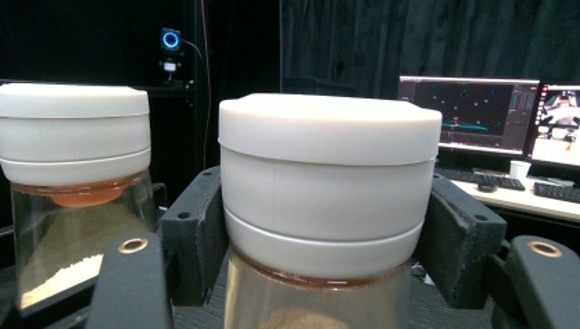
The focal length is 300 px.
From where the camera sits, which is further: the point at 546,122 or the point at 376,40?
the point at 376,40

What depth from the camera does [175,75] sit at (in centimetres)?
114.7

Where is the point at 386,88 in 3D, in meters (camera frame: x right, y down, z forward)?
(0.705, -0.558, 2.202)

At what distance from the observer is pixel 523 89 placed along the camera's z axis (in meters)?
1.63

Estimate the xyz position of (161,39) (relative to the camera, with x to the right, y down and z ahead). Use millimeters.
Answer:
(-467, -455, 1095)

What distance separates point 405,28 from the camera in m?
2.09

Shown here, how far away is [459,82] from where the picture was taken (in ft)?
5.82

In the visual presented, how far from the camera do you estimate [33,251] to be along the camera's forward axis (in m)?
0.11

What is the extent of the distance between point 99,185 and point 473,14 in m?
2.34

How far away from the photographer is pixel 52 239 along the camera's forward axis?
113 mm

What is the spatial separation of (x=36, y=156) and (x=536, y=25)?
233.8cm

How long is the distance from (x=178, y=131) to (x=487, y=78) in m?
1.71

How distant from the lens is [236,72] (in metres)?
1.17

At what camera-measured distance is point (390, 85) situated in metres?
2.18

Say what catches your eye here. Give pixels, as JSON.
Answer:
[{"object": "white screw lid", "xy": [329, 171]}]

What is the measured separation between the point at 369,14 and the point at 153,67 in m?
1.73

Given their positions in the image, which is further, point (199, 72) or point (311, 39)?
point (311, 39)

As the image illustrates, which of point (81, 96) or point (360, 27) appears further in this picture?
point (360, 27)
